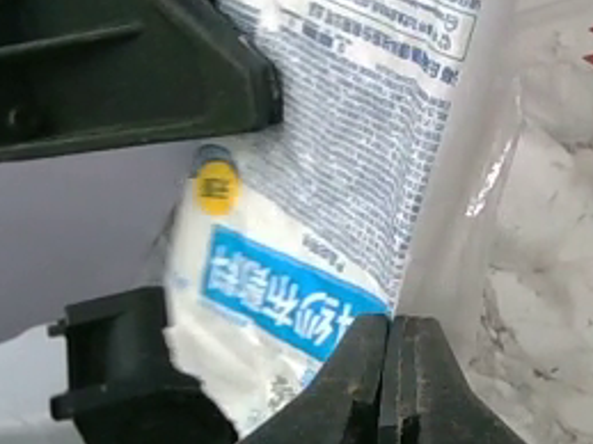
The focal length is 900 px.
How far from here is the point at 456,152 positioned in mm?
138

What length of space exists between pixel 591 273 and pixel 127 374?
22.0 cm

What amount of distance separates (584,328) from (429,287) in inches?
10.78

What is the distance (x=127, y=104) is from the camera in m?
0.197

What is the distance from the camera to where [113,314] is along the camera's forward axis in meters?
0.456

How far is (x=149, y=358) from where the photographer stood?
438 millimetres

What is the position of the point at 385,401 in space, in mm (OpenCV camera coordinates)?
(10, 21, 103)

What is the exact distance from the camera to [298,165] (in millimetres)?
169

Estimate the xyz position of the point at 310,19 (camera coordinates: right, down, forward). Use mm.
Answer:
(3, -36, 163)

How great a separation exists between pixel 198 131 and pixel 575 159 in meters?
0.294

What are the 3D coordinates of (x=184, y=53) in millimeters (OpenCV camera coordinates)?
(-21, -33, 182)

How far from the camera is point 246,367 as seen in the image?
7.46 inches

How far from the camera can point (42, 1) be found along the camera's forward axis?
0.207 m

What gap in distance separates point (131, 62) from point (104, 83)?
1.0cm

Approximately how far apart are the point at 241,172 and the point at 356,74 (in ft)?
0.140

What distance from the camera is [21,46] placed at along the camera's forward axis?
0.208 m

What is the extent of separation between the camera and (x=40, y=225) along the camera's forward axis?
73.3 cm
